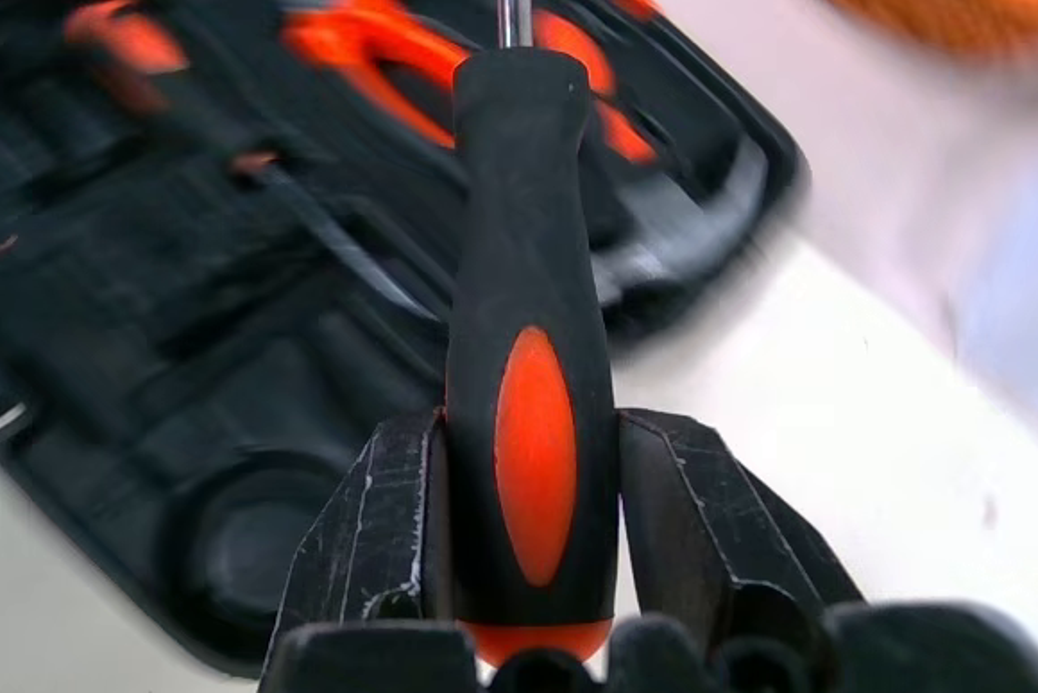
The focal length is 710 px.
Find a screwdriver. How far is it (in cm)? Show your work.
Position in the image: (532, 423)
Edge pixels: (452, 327), (602, 321)
Apparent size = √((602 - 452)² + (327 - 321)²) = 150 px
Real size ≈ 2.3 cm
Distance = focal length · real size / apparent size = 710 · 2.3 / 150 = 10.9 cm
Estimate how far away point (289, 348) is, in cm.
22.0
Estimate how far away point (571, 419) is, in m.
0.101
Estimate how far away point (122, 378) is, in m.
0.207
